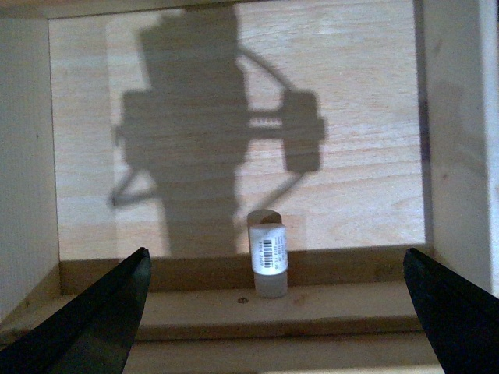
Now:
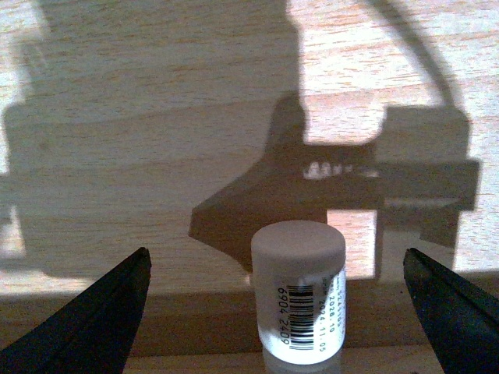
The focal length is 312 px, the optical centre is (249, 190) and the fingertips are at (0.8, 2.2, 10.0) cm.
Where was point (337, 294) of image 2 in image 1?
[281, 245]
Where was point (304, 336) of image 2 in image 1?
[269, 261]
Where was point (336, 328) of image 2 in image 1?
[282, 260]
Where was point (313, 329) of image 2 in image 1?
[272, 258]
